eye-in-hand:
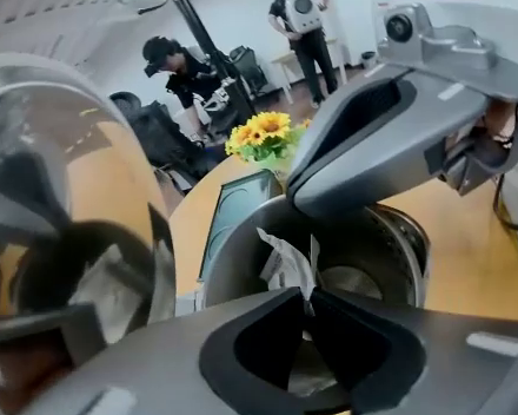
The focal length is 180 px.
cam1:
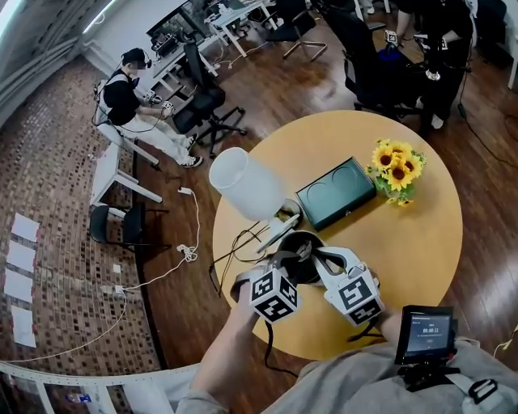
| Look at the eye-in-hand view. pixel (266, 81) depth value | 2.8 m |
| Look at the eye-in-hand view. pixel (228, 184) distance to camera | 0.5 m |
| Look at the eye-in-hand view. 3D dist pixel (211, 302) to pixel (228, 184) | 0.4 m |
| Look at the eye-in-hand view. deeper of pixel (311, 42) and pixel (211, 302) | pixel (311, 42) |
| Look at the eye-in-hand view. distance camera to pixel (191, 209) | 0.6 m |
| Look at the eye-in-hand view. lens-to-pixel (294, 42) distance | 1.5 m |
